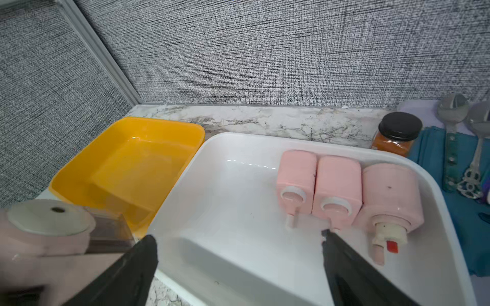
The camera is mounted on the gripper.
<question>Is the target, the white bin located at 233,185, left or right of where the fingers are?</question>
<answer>Left</answer>
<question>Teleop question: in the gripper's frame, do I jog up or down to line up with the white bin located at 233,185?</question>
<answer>Down</answer>
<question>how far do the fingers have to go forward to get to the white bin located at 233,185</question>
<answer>23.0 cm</answer>
